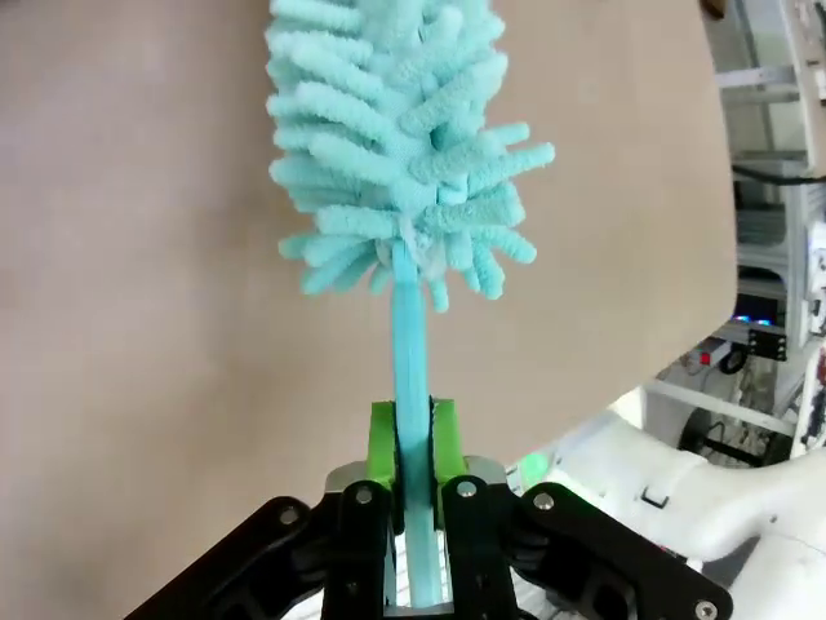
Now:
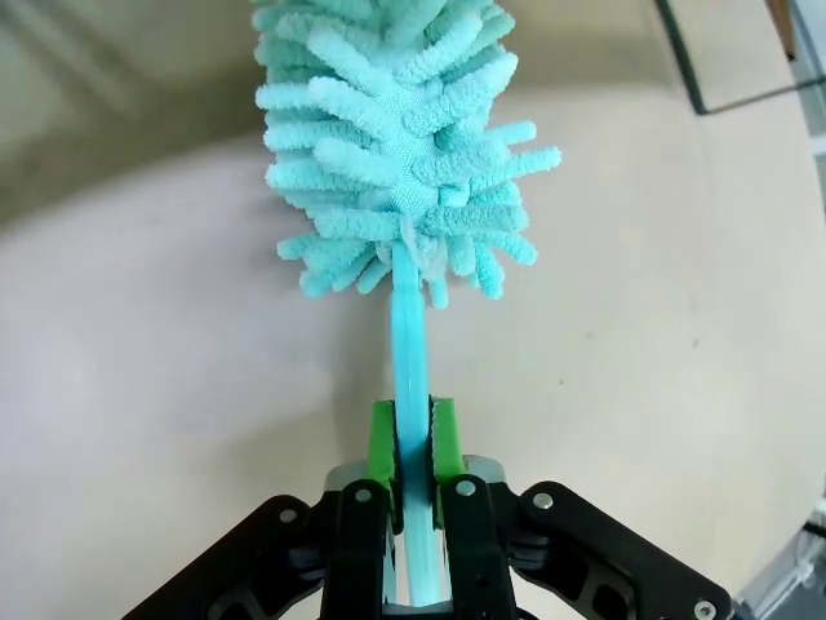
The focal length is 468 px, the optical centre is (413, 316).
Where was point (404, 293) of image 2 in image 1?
moved
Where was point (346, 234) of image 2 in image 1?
moved
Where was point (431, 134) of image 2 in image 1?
moved
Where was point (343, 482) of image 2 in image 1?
on the gripper
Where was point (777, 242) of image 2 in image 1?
[674, 72]
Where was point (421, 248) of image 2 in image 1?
moved
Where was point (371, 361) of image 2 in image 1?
hidden
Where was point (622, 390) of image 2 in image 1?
[569, 116]
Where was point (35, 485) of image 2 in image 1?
[164, 102]
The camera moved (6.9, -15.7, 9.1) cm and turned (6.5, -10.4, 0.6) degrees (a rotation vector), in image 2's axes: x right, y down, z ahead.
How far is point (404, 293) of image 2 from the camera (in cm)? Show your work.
Same point in image 1: it moved, so can't triangulate
Depth ≈ 12.6 cm
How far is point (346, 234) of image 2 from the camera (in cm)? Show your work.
Same point in image 1: it moved, so can't triangulate
Depth ≈ 11.9 cm
